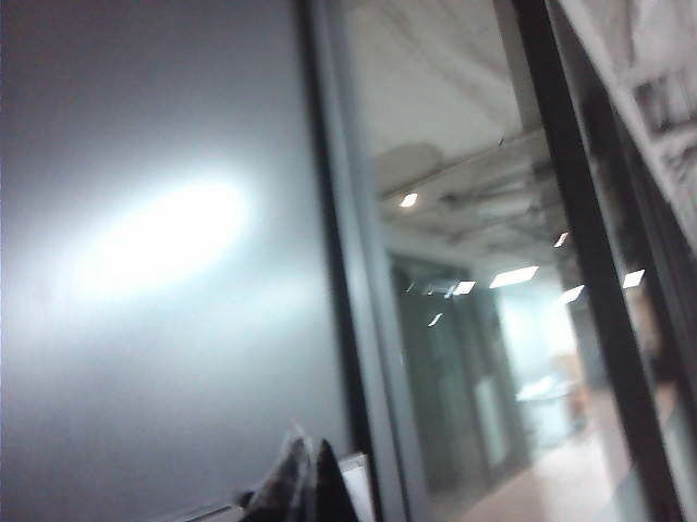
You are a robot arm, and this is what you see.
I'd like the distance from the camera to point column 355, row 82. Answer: Around 43.8 centimetres.
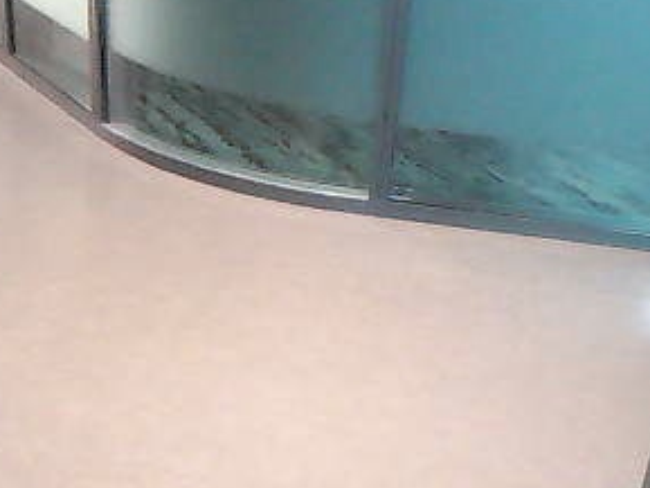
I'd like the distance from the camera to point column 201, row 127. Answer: Around 289.6 centimetres.
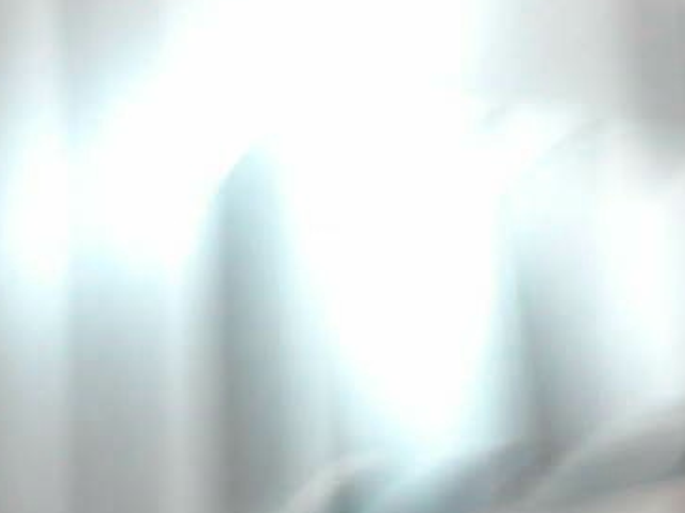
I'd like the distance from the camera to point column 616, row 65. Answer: Around 29.3 centimetres.
